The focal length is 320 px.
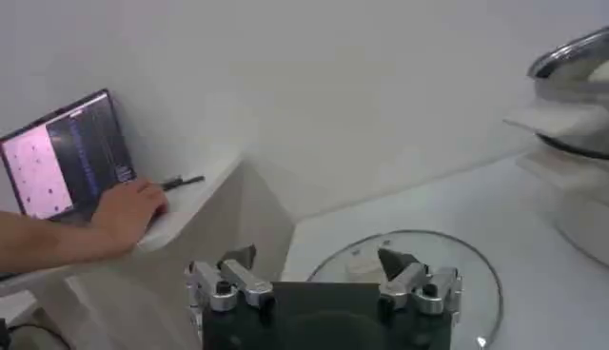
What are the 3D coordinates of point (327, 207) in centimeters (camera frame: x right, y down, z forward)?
(5.3, 6.8, 74.8)

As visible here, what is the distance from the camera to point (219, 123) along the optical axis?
714mm

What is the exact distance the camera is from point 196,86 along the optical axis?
69.1cm

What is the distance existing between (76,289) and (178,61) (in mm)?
789

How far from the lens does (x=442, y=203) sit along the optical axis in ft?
1.961

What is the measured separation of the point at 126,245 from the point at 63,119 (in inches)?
21.03

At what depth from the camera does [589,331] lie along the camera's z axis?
12.07 inches

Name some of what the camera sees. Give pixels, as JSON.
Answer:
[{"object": "glass lid", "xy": [447, 262]}]

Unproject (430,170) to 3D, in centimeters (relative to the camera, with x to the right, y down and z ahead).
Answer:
(27.2, -1.8, 68.1)

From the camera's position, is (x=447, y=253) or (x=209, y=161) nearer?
(x=447, y=253)

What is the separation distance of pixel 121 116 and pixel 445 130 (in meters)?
0.737

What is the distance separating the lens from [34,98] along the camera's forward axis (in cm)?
76.1

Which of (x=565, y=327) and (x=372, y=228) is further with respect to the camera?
(x=372, y=228)

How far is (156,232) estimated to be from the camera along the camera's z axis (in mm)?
426

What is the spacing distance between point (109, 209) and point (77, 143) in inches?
17.05

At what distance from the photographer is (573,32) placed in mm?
559

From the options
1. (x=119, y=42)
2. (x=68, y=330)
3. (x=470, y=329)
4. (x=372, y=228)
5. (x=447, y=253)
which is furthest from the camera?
(x=68, y=330)

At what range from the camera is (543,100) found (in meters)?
0.335
